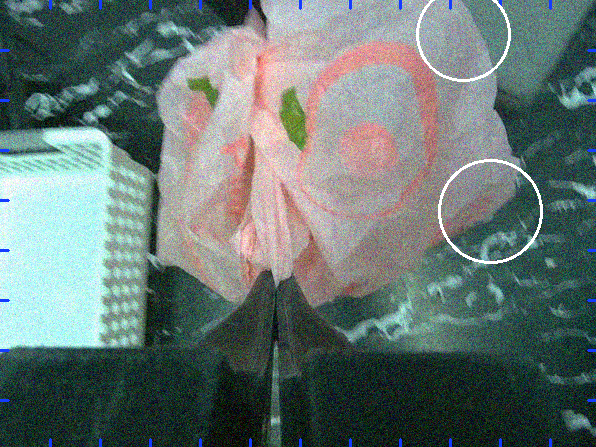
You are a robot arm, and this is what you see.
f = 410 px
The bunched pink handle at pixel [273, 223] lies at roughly 0.13 m from the camera.
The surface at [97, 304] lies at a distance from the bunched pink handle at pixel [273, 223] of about 0.24 m.
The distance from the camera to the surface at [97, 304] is 0.31 m.
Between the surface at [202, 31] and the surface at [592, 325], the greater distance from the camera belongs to the surface at [202, 31].
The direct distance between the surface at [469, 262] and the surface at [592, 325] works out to 0.10 m.
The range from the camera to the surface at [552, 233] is 0.33 m.
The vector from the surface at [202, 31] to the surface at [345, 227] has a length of 0.36 m.
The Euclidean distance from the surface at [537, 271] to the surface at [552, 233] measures 0.03 m.
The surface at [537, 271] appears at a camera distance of 0.33 m.
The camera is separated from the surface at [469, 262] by 0.34 m.
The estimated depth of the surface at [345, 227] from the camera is 0.14 m.
